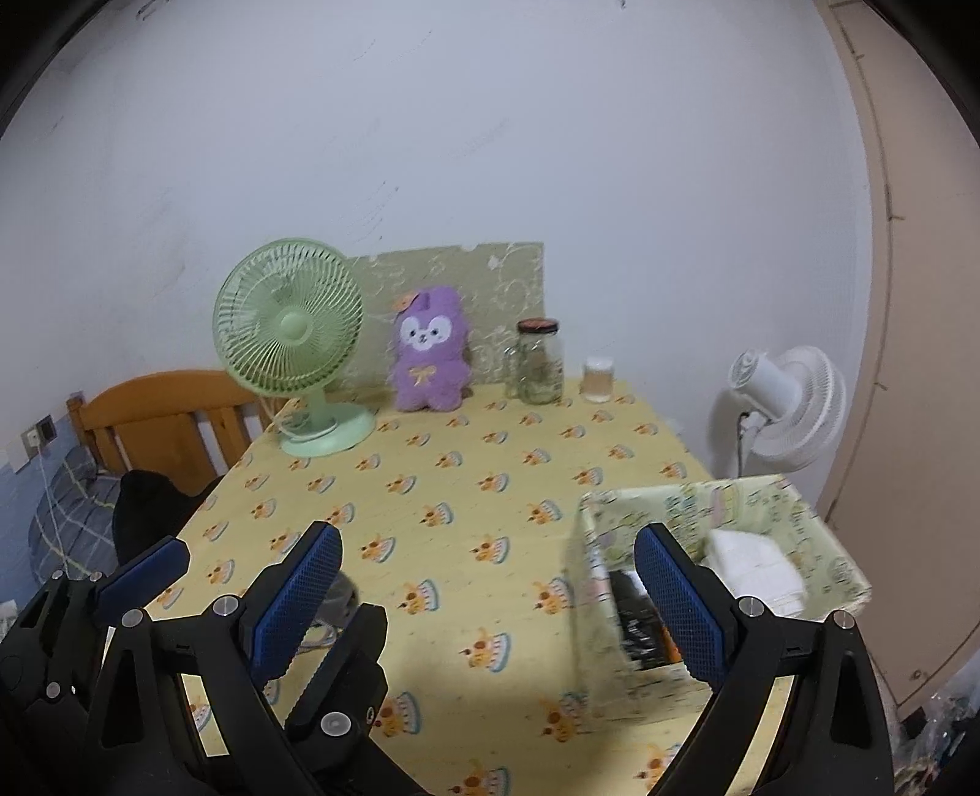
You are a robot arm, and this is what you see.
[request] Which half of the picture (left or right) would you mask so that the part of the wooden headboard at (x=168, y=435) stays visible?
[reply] Right.
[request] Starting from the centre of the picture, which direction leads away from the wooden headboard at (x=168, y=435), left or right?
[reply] Right.
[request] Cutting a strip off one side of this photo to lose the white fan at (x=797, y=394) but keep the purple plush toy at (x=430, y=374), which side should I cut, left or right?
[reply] Right.
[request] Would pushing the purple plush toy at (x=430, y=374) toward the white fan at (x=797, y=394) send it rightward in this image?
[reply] Yes.
